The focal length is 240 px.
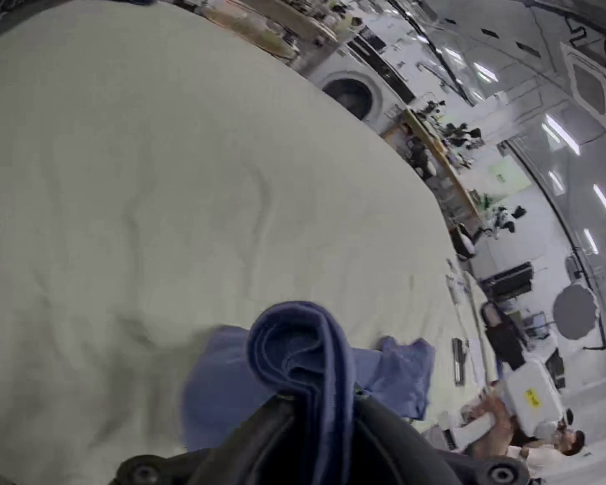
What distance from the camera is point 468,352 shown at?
68.4 centimetres

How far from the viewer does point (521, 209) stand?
298.8 cm

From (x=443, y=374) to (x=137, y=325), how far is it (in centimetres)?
70.7

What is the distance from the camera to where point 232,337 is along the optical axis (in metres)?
0.24

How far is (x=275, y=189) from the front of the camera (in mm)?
395

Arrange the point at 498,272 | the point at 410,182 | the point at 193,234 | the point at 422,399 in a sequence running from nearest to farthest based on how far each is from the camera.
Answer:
the point at 193,234
the point at 422,399
the point at 410,182
the point at 498,272

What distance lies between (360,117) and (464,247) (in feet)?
10.83

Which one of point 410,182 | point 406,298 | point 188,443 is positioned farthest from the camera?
point 410,182

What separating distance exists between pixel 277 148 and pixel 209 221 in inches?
9.32

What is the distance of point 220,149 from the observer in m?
0.35

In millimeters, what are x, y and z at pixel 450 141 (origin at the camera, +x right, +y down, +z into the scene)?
(2720, -2017, 3717)

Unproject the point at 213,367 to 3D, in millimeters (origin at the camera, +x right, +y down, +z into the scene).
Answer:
(-94, 125, 211)

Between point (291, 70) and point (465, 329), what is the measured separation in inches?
48.11

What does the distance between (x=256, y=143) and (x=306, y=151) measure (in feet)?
0.45

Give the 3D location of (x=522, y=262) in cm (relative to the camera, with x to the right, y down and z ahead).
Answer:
(430.8, 22.5, 336.1)

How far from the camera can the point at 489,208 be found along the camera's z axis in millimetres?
3507

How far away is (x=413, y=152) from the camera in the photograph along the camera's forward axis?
4.09m

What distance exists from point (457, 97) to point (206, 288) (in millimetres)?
8590

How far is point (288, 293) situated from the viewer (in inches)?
12.65

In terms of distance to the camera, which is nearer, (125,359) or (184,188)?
(125,359)

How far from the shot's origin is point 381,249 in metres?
0.55

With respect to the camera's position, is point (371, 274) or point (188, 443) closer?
point (188, 443)

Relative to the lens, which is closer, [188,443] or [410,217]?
[188,443]
